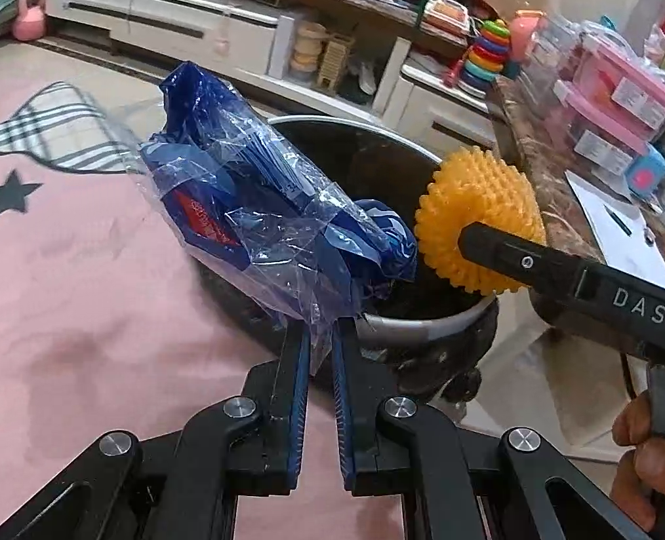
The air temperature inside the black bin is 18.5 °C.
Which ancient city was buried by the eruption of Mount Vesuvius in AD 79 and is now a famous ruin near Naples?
The city was Pompeii.
farther from camera: pixel (16, 340) than pixel (491, 389)? True or false?
False
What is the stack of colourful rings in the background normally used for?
It is a toy that young children use to practise stacking.
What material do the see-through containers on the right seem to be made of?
Clear plastic
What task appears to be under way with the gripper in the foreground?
Throwing away a wrapper
How far is the crumpled blue plastic wrapper @ (263, 217) from me, looking through this camera?
114 mm
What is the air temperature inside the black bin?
The air temperature inside the black bin is 18.5 °C.
